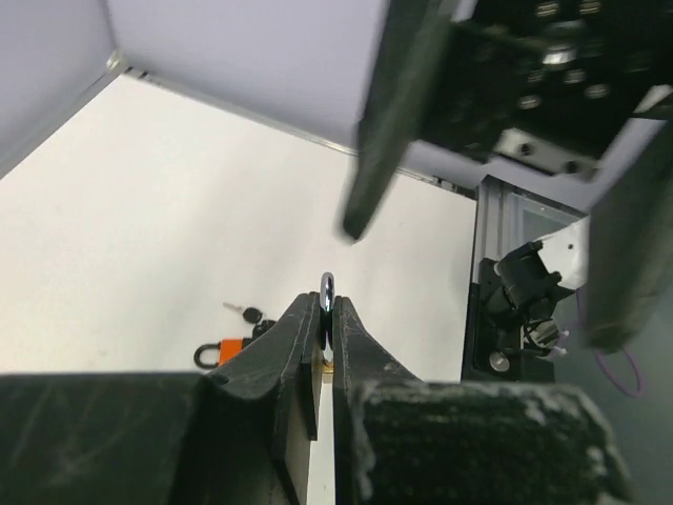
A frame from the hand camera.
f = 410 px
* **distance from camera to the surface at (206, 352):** 50.2 cm
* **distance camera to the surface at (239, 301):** 55.4 cm
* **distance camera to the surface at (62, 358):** 46.6 cm
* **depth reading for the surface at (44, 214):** 56.1 cm
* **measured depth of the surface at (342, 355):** 9.0 cm
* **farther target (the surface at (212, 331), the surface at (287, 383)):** the surface at (212, 331)
